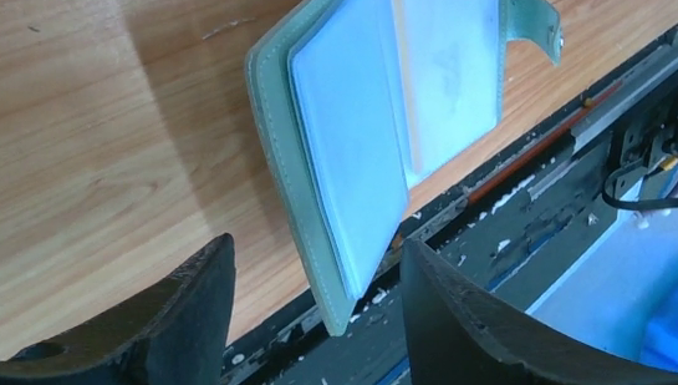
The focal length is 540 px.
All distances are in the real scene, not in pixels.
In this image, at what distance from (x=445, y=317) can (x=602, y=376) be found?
0.035m

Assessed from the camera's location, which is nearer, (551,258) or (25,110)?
(25,110)

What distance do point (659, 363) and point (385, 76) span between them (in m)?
0.674

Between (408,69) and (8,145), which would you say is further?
(408,69)

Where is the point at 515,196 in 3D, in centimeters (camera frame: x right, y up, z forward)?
(10.6, -0.2, 32.6)

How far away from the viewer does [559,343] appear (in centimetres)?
8.3

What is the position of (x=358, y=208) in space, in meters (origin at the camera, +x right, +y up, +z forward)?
(0.007, -0.005, 0.183)

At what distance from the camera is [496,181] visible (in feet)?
1.052

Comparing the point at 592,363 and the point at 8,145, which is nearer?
the point at 592,363

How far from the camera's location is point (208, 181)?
17.8cm

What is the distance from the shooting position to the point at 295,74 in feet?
0.457

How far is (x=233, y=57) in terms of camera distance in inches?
6.58

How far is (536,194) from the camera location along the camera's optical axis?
34.4cm

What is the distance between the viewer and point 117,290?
171mm

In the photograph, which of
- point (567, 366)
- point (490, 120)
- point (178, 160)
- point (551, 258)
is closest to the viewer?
point (567, 366)

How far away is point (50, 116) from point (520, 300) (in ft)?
1.088

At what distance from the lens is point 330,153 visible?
0.532ft

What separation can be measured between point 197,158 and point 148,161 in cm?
1.6

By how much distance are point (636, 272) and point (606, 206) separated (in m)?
0.178

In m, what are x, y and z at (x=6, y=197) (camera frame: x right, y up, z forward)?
(-0.088, -0.001, 0.138)

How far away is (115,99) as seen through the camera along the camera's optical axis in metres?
0.148

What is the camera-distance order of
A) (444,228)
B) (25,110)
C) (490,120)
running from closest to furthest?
(25,110)
(490,120)
(444,228)

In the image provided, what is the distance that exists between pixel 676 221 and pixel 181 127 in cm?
59.2
